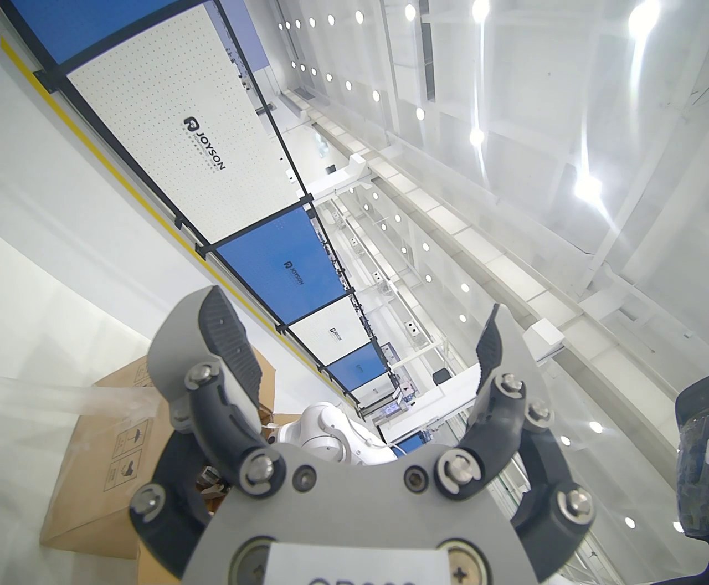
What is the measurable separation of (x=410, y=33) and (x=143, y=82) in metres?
5.103

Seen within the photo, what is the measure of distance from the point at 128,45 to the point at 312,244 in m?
2.038

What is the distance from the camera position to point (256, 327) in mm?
3045

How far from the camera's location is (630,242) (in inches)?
146.29

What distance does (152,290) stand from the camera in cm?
160.4

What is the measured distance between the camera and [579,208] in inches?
161.49

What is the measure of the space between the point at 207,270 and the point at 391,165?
20.745 ft

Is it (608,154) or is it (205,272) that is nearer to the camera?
(205,272)

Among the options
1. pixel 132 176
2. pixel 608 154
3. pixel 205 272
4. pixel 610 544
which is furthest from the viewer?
pixel 610 544

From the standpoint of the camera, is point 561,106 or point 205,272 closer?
point 205,272

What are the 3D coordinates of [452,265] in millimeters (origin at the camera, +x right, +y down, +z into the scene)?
(2293, -683, 6557)

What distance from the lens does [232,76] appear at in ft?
5.700

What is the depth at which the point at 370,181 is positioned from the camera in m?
7.862

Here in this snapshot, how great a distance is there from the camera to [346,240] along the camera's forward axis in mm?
7996

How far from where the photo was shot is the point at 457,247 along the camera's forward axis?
635.6 centimetres

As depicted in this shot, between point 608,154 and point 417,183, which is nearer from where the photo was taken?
point 608,154

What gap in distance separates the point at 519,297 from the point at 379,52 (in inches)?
232.82

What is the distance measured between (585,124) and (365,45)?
4.880 metres

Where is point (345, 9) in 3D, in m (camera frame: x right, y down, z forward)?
(-0.339, -6.253, 5.427)

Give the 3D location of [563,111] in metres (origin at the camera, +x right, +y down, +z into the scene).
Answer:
(2.859, -2.556, 3.484)

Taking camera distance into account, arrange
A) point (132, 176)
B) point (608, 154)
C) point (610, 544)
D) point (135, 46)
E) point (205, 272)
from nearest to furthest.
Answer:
point (135, 46), point (132, 176), point (205, 272), point (608, 154), point (610, 544)

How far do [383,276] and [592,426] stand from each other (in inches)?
220.60

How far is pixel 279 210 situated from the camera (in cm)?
257.4
